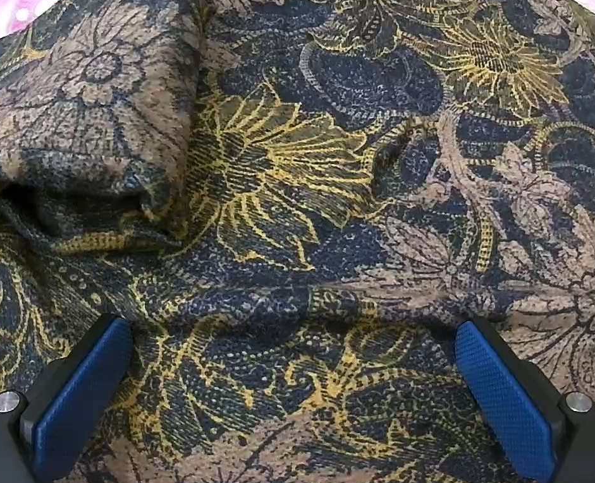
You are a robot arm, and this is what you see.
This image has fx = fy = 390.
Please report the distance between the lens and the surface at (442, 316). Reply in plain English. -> About 0.104 meters from the camera.
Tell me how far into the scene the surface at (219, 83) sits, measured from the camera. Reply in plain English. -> I'd say 0.156 meters.
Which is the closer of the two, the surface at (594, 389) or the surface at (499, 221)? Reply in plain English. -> The surface at (594, 389), by the look of it.
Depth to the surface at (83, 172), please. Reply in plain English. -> About 0.091 meters.
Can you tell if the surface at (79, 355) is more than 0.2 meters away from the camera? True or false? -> False.
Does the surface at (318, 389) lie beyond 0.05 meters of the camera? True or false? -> True.
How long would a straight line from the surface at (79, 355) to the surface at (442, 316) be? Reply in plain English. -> That's roughly 0.096 meters.
